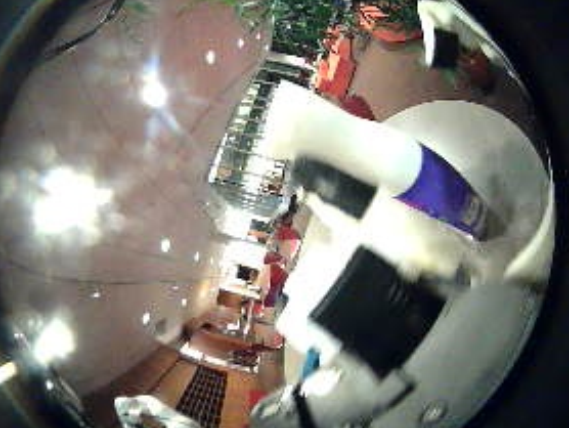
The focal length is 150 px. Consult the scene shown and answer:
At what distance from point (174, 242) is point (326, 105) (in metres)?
4.132

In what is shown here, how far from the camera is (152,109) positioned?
1.537 m

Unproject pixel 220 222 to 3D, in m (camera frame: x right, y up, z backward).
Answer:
(-2.368, -0.303, -5.421)

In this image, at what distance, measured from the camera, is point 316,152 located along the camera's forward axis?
0.290ft

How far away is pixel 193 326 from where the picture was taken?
4.429 meters

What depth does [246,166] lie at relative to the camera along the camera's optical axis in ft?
16.759

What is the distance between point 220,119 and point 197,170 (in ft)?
5.090

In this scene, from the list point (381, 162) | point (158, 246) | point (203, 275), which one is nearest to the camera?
point (381, 162)

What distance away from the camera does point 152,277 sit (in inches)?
97.88

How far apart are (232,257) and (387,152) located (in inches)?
243.40

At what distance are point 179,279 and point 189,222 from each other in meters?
1.710

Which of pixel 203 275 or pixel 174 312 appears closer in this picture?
pixel 174 312

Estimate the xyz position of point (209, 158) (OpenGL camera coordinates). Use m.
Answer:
(-1.999, 1.506, -3.775)

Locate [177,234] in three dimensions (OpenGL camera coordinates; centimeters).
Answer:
(-256.0, -49.3, -319.0)

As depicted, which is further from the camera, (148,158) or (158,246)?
(158,246)

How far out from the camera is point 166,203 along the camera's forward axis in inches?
103.23

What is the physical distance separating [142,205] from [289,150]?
120.36 inches

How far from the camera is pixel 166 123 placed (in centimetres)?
195.3

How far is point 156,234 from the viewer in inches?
97.70

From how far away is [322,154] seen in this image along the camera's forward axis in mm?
89

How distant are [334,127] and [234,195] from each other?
5.355m

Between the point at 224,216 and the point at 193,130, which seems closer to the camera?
the point at 193,130

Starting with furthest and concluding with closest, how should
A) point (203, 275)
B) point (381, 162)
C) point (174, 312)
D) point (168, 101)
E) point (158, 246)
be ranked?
point (203, 275) → point (174, 312) → point (158, 246) → point (168, 101) → point (381, 162)
